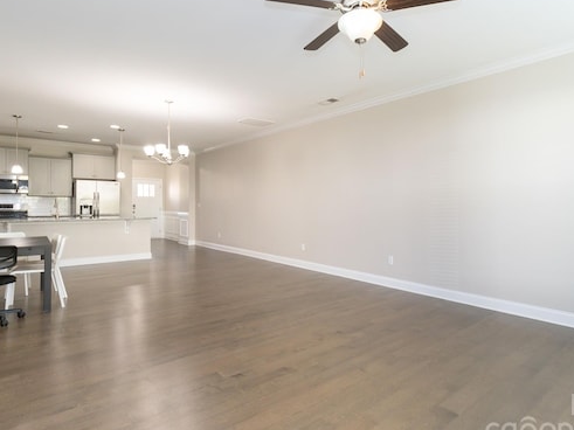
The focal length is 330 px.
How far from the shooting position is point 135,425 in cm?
196

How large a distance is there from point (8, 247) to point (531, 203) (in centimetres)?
557

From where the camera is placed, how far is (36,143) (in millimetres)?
8398

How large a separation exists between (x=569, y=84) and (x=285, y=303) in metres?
3.97

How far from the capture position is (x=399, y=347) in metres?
2.85

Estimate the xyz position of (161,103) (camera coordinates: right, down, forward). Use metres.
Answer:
(-1.92, -1.75, 5.39)

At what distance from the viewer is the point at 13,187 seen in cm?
783

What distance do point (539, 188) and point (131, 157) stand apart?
9131mm

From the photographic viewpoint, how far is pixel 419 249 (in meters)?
4.48

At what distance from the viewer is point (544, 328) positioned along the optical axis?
10.3ft

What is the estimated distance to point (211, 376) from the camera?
248 centimetres

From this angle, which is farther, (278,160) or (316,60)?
(278,160)

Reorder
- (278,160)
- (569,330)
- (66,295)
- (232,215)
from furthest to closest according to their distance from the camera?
1. (232,215)
2. (278,160)
3. (66,295)
4. (569,330)

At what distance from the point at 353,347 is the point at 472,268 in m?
2.09

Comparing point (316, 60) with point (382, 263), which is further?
point (382, 263)

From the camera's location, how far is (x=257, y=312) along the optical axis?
3886 millimetres

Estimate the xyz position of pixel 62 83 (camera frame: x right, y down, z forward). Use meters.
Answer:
(-2.91, -1.73, 4.64)

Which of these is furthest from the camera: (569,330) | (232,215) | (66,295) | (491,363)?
(232,215)

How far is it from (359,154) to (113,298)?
4099 millimetres

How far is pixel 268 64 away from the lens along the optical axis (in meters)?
3.87

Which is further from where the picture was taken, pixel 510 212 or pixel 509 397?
pixel 510 212

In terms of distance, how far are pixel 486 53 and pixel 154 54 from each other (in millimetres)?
3574

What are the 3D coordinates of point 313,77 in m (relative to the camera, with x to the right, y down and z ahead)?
(0.37, -1.77, 4.23)
